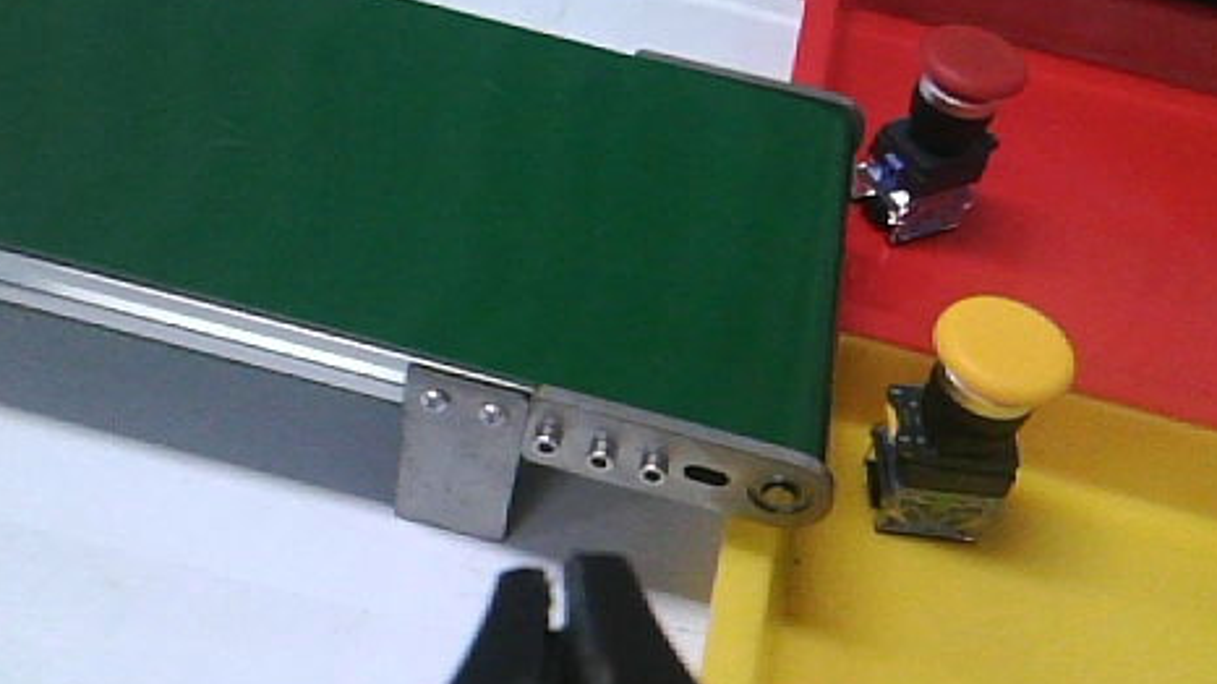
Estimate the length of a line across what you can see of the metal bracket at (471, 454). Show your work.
Real size ≈ 3.2 cm
Edge pixels: (402, 441), (517, 463)
Size in the image = √((517 - 402)² + (463 - 441)²) = 117 px
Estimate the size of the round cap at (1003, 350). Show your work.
Real size ≈ 3.5 cm
Edge pixels: (977, 298), (1032, 408)
Size in the image = √((1032 - 977)² + (408 - 298)²) = 123 px
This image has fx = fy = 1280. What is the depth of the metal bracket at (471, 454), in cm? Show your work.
Distance from the camera = focal length · real size / size in the image = 1280 · 3.2 / 117 = 35.0 cm
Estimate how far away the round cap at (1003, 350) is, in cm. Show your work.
Distance from the camera = focal length · real size / size in the image = 1280 · 3.5 / 123 = 36.4 cm
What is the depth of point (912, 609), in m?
0.379
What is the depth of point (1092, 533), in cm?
40.6
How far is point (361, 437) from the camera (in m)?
0.395
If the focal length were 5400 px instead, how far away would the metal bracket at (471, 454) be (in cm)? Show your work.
Distance from the camera = focal length · real size / size in the image = 5400 · 3.2 / 117 = 147.7 cm
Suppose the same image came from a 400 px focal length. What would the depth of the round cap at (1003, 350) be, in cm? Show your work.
Distance from the camera = focal length · real size / size in the image = 400 · 3.5 / 123 = 11.4 cm
